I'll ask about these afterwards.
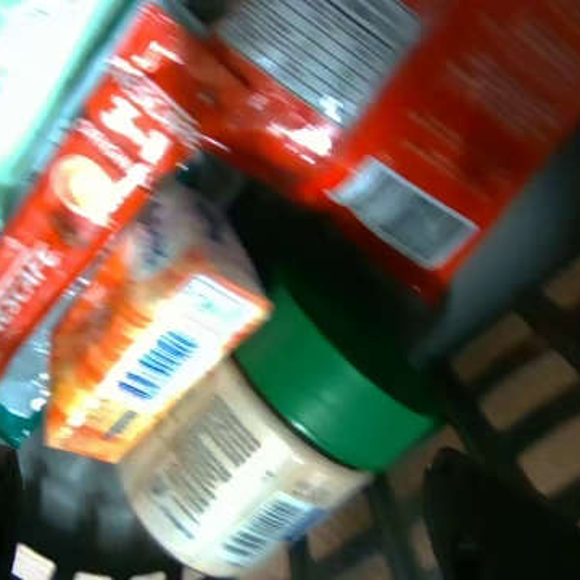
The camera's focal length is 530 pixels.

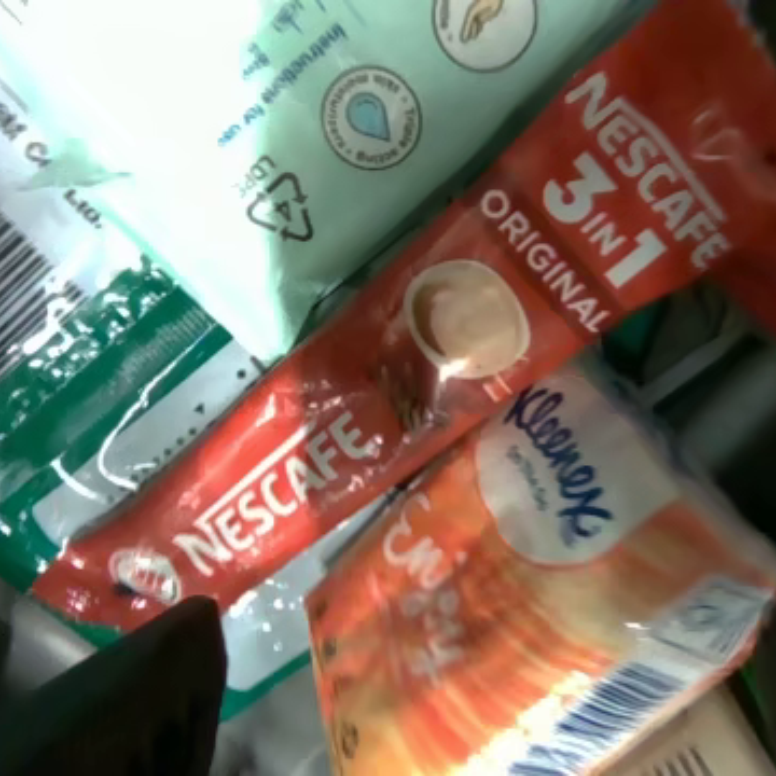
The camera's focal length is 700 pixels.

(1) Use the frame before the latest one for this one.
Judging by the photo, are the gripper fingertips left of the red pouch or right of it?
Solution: right
